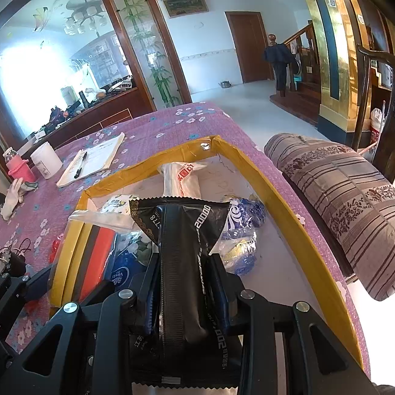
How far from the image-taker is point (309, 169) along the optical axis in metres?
0.52

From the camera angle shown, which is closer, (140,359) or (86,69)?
(140,359)

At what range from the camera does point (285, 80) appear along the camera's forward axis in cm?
226.0

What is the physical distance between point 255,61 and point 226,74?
89.5 cm

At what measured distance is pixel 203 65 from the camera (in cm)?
346.1

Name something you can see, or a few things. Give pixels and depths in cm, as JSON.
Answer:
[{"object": "black pouch", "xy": [181, 243], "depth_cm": 10.3}]

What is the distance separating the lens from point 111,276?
142mm

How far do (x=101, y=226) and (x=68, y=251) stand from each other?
0.04m

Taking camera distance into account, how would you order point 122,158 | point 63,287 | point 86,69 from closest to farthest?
point 63,287 → point 122,158 → point 86,69

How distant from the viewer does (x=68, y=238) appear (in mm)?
130

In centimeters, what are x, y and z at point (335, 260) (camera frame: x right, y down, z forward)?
(13.4, 5.7, 13.4)

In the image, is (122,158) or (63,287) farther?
(122,158)

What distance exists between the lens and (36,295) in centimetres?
9.3

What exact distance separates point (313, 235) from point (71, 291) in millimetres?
228

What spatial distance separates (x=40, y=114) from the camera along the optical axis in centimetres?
101.6

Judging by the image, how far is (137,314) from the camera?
0.07 metres

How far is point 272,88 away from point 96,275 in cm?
427.9

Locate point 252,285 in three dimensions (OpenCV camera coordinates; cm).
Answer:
(4.4, 6.8, 12.9)
